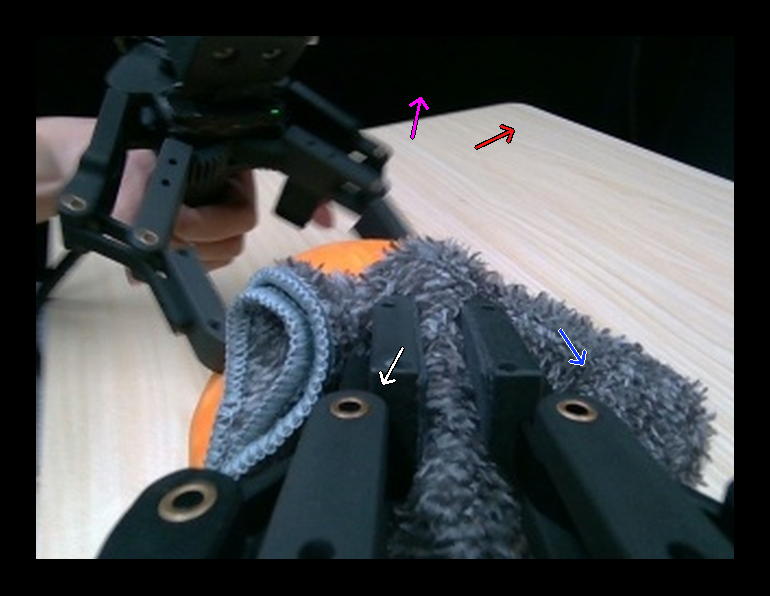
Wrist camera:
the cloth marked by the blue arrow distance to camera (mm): 94
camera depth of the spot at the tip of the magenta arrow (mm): 1093
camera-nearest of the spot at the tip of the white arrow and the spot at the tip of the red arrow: spot at the tip of the white arrow
